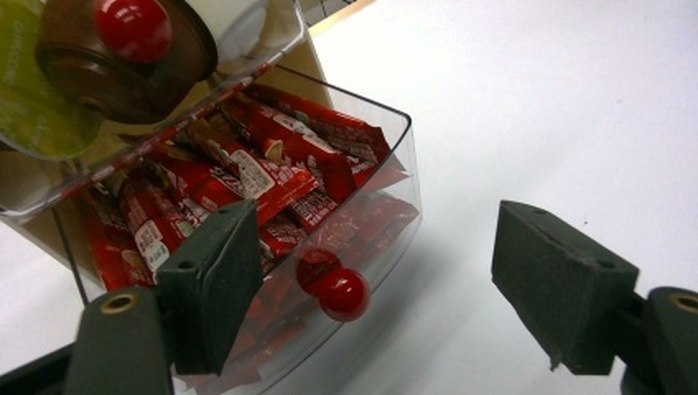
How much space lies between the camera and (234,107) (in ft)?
0.585

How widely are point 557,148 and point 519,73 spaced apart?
9.0 centimetres

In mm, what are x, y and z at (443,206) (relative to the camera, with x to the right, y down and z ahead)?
(53, 5, 201)

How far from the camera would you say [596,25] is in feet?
0.925

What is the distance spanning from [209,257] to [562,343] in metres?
0.073

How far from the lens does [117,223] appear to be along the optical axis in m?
0.152

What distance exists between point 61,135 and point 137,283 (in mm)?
55

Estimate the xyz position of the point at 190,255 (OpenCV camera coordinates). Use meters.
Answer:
(-0.031, 0.011, 0.069)

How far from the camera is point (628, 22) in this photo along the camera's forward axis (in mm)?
274

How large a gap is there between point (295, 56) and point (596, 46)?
23.8cm

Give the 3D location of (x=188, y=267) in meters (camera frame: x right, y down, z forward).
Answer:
(-0.030, 0.013, 0.068)

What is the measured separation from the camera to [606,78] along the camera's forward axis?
0.236 meters

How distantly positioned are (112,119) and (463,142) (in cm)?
19.1

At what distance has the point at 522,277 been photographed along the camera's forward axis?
84mm

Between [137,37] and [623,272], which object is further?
[137,37]

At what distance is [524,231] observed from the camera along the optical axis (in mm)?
83

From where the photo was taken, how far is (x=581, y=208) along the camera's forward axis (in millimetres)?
175

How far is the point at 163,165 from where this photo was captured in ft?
0.564

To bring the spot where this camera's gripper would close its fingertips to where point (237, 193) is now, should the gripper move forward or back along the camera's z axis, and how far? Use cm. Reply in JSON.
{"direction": "forward", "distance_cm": 3.1}

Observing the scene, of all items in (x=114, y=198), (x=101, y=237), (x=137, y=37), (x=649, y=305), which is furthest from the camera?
(x=114, y=198)

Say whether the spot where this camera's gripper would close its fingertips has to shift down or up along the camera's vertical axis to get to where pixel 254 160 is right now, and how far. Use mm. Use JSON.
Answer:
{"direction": "up", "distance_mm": 24}

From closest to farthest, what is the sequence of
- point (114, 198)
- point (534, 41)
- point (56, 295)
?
1. point (114, 198)
2. point (56, 295)
3. point (534, 41)

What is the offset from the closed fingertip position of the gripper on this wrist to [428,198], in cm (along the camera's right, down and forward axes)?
(3.7, -0.7, 9.4)

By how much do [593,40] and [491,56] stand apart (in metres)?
0.073

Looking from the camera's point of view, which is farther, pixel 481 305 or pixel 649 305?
pixel 481 305

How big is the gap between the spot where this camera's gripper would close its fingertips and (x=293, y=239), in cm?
3.0

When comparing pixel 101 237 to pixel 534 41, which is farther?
pixel 534 41
